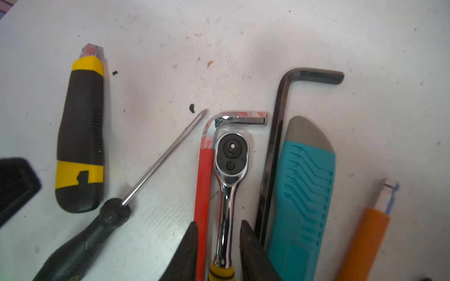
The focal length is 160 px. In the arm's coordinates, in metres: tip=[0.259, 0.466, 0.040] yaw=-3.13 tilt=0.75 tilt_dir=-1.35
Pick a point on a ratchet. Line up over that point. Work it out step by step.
Ratchet: pixel (230, 156)
Where the gripper would land: (218, 223)
Gap right in the picture ≈ 0.009 m
Gap up in the picture ≈ 0.043 m
Picture right, in the arm's axes = (cos(yaw), sin(yaw)) = (cos(-3.13), sin(-3.13)) = (-1.000, -0.012)
Picture up, in the arm's axes = (-sin(yaw), cos(yaw)) = (0.012, -1.000)
Move = gap right × picture right + gap up × picture up = 0.009 × (-1.000, -0.012) + 0.043 × (0.012, -1.000) = (-0.008, -0.043) m
New position = tip + move = (0.259, 0.466) + (-0.008, -0.043) = (0.251, 0.423) m
Length of the move = √((-0.008)² + (-0.043)²) = 0.044 m
Lined up to begin with (within 0.02 m)? 0.044 ≥ 0.02, so no
